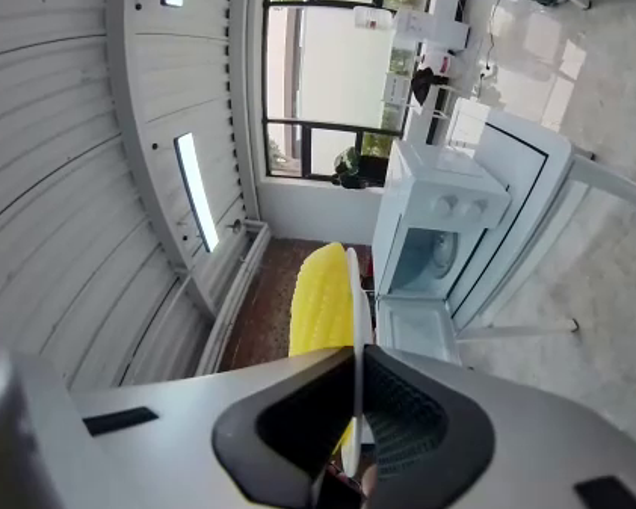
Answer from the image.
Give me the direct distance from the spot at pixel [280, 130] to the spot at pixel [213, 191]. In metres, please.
roughly 1.43m
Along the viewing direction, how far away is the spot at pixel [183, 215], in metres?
roughly 2.44m
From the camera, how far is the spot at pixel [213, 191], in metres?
roughly 2.98m
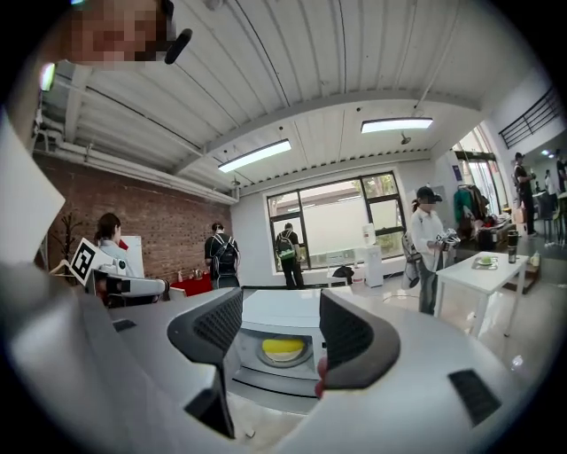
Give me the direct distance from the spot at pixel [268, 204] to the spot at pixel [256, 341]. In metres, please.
roughly 3.65m
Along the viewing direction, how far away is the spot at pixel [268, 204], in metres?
roughly 3.92m
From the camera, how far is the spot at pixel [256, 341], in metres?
roughly 0.47m
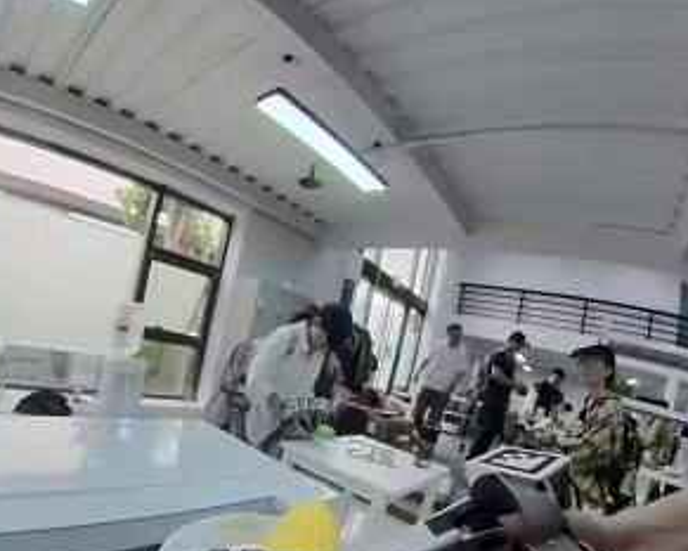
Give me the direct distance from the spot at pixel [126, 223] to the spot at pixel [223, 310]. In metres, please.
roughly 1.39m
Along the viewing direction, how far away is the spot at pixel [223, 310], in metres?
roughly 3.80m
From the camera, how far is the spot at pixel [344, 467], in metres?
roughly 1.42m
